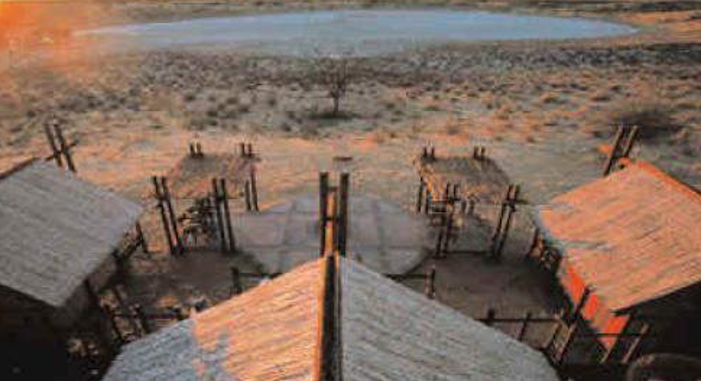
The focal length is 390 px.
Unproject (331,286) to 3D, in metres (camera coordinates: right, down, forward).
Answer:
(-0.29, 1.38, 5.66)

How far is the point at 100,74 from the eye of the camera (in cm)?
4806

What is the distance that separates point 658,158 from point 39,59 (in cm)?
7728

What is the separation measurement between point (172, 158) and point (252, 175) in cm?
1034

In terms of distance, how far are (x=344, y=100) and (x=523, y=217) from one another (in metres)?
23.5

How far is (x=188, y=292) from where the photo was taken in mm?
12551

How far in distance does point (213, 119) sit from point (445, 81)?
27977 millimetres

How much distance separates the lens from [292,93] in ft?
131

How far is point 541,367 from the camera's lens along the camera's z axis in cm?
710

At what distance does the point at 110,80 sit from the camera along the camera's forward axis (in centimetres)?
4484

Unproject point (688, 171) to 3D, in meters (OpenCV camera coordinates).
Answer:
(18.14, -1.07, 22.38)

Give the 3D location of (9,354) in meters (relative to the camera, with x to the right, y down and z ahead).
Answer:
(-8.50, 4.08, 9.25)

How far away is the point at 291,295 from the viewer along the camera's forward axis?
6.09 metres

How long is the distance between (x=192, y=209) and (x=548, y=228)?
40.7ft

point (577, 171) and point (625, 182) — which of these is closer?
point (625, 182)

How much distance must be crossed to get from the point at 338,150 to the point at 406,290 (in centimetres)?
1850

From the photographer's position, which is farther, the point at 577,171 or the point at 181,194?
the point at 577,171

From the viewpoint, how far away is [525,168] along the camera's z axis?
2272cm

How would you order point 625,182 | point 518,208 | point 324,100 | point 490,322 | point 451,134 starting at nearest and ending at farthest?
point 490,322, point 625,182, point 518,208, point 451,134, point 324,100

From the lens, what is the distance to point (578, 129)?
29.1m

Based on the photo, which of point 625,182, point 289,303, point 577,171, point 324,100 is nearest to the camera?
point 289,303

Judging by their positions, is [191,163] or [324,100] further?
[324,100]

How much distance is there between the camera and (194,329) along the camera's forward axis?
6.54 m
